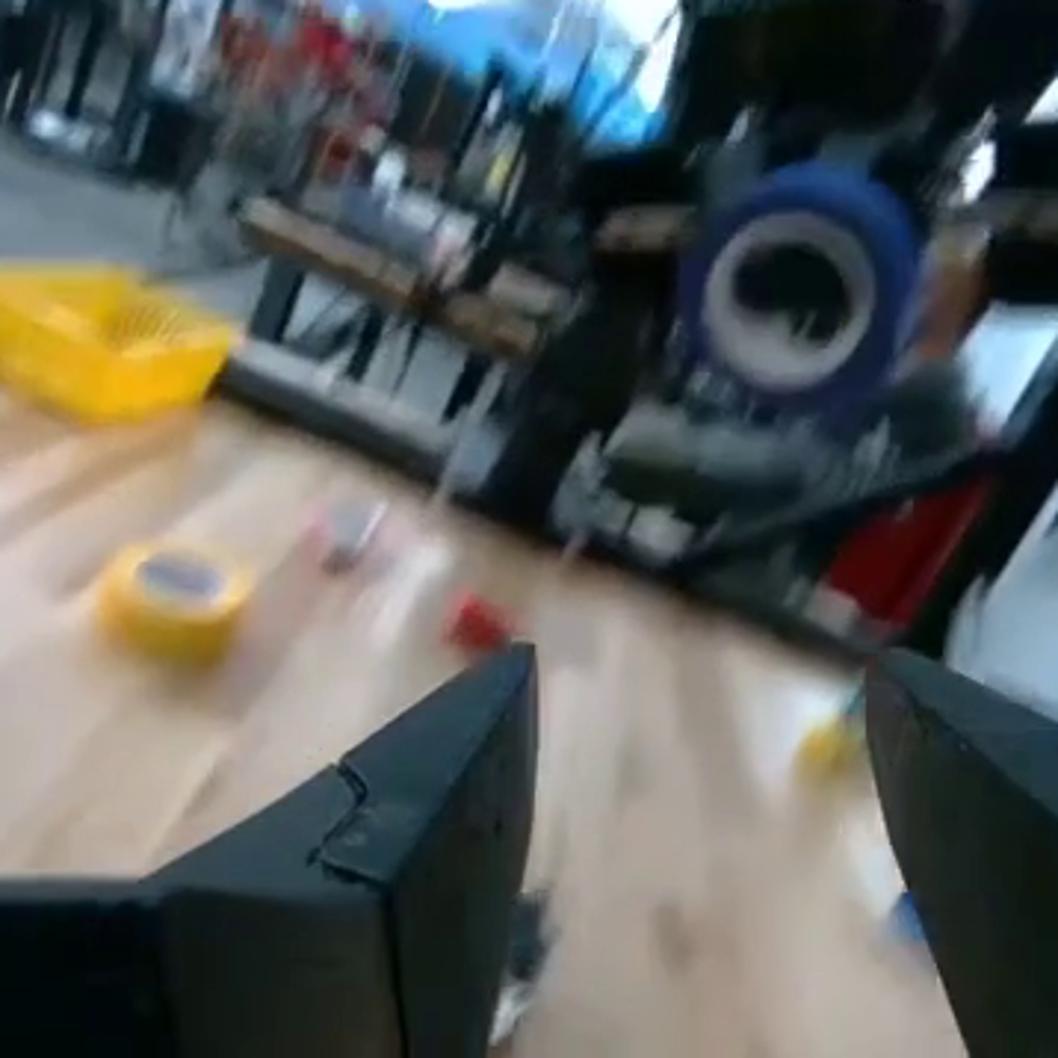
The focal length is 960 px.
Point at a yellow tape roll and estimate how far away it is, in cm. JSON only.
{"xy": [175, 595], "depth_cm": 41.1}
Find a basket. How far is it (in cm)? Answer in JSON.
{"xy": [90, 338], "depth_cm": 57.0}
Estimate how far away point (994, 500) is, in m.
0.764
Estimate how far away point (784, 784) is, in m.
0.581
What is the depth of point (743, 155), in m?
0.337
